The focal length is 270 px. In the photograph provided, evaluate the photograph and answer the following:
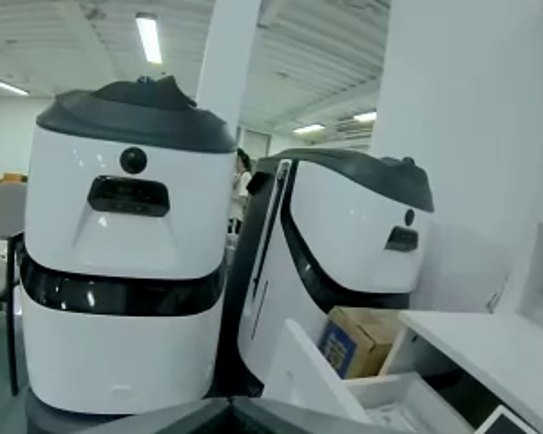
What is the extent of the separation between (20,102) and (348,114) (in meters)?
5.400

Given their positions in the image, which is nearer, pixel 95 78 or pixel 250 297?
pixel 250 297

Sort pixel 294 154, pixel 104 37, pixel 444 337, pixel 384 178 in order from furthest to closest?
pixel 104 37
pixel 294 154
pixel 384 178
pixel 444 337

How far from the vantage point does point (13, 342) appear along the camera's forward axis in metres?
0.651

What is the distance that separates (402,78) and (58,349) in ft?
6.035

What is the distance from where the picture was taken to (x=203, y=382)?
2.266 feet

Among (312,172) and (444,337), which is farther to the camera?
(312,172)

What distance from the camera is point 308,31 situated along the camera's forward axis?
8.705 ft

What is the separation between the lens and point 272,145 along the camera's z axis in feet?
16.065

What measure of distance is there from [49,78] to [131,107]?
5.228m

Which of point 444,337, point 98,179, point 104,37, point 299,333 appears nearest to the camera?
point 299,333

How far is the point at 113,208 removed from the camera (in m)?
0.511

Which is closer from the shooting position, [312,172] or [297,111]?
[312,172]

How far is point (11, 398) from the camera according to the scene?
598 millimetres

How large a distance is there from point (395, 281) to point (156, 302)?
2.428 feet

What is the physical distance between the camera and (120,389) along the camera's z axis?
536mm

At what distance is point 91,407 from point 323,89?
449.1 cm

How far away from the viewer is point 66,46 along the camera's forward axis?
9.122 feet

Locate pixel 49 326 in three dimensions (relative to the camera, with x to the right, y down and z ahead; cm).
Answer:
(-50.9, 23.5, 46.9)

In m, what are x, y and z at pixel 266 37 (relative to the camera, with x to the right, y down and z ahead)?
(-0.003, -1.998, 2.872)

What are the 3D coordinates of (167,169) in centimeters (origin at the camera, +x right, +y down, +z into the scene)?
(-21.1, -10.4, 54.3)

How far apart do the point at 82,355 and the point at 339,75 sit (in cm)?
397.4

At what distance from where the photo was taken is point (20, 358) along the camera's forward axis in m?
0.781
